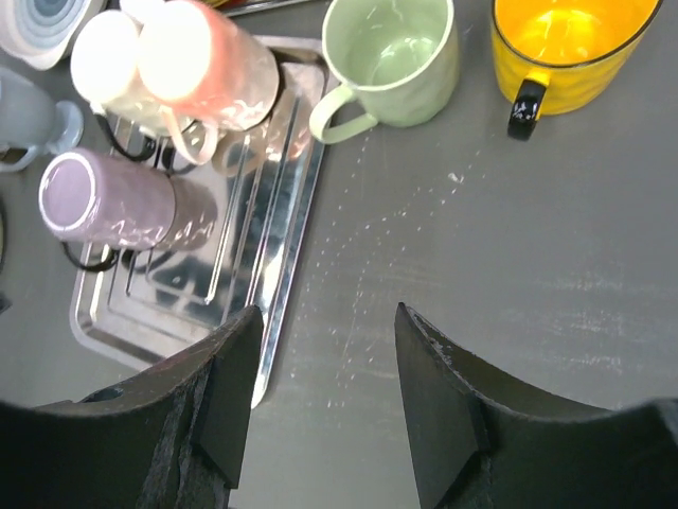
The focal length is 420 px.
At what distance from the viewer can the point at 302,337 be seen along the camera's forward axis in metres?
0.373

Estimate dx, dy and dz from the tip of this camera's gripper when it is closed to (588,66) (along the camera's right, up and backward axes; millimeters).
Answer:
(144, 128, -81)

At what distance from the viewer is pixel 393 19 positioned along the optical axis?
30.9 cm

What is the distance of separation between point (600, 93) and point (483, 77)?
0.276ft

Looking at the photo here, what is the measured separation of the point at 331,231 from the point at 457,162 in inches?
4.74

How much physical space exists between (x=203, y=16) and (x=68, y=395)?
0.428m

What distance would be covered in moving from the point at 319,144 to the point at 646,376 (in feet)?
1.006

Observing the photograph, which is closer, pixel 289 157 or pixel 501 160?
pixel 501 160

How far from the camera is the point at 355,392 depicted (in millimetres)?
353

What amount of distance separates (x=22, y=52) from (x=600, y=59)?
616 mm

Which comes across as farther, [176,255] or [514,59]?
[176,255]

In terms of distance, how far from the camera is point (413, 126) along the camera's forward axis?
0.348 m

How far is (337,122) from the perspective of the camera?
0.370 metres

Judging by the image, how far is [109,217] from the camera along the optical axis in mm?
363

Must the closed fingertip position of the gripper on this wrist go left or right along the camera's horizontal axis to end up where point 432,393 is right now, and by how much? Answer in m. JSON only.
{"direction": "right", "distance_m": 0.025}

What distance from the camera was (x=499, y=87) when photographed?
0.319 meters

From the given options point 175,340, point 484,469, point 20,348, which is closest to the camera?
point 484,469

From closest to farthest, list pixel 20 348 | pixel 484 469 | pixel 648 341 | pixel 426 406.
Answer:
pixel 484 469 < pixel 426 406 < pixel 648 341 < pixel 20 348

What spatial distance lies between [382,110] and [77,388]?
1.462ft

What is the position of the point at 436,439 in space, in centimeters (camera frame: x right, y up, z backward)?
(2.2, -4.0, -9.1)

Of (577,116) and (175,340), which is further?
(175,340)

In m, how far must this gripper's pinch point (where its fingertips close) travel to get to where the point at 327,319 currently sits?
0.219

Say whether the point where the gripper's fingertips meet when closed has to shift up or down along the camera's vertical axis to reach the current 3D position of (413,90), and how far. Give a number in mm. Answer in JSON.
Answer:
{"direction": "up", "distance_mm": 132}

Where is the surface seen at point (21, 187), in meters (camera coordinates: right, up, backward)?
(-0.398, 0.089, -0.515)

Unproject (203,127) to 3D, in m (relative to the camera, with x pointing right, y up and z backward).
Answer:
(-0.138, 0.133, -0.421)

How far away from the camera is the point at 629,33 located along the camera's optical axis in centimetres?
26.0

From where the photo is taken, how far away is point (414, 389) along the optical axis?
113mm
